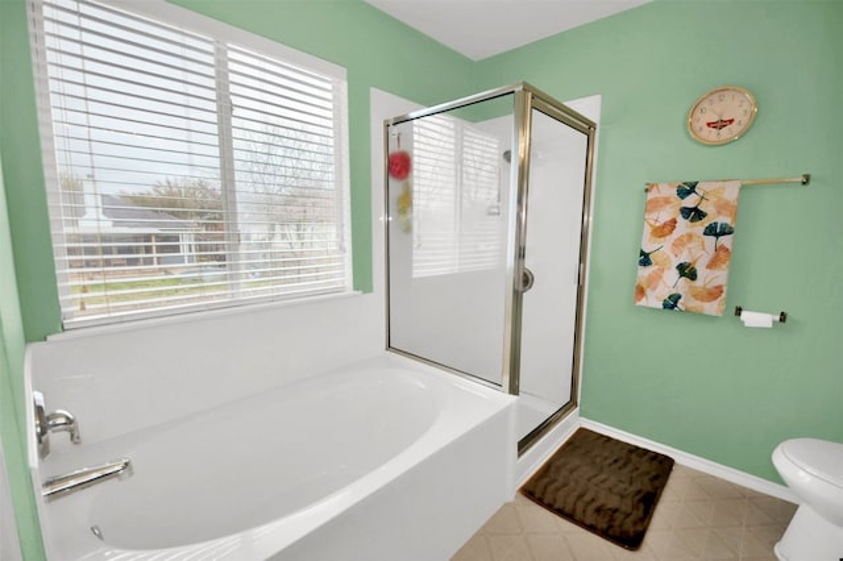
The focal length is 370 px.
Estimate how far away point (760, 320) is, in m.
1.73
